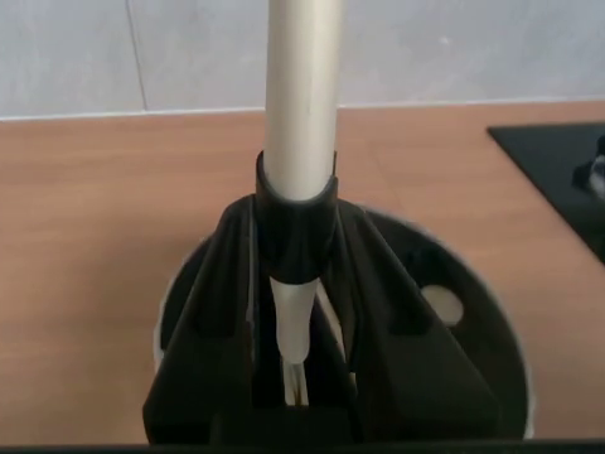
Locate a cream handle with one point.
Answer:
(303, 76)

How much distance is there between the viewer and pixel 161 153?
55.3cm

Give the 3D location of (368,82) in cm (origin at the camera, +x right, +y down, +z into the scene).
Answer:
(10.2, -22.9, 66.4)

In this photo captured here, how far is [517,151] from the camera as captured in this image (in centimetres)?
60.7

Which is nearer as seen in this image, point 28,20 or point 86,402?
point 86,402

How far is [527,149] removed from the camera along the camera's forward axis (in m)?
0.609

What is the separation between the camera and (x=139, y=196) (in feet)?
1.597

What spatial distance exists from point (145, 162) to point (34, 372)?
0.300 metres

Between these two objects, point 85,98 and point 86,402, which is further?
point 85,98

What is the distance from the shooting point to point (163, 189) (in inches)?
19.79

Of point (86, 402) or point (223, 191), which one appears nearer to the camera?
point (86, 402)

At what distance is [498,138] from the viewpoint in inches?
25.28

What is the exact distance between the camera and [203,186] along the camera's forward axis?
1.708 feet

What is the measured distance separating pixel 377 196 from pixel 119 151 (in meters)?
0.349

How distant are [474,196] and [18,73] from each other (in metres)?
0.638

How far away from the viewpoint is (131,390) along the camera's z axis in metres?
0.326

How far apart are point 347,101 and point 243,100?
168 mm

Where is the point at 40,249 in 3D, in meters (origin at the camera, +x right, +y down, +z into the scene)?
(-0.275, 0.023, 0.402)
